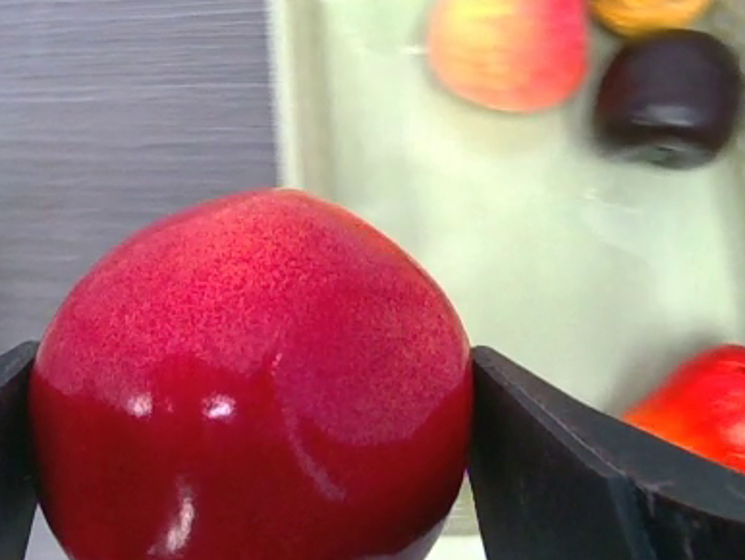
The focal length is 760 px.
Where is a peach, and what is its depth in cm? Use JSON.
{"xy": [510, 18], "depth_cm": 32.3}
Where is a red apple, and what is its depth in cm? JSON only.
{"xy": [251, 387], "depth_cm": 10.2}
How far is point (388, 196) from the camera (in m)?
0.39
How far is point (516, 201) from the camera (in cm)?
37.3
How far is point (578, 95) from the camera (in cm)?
37.5
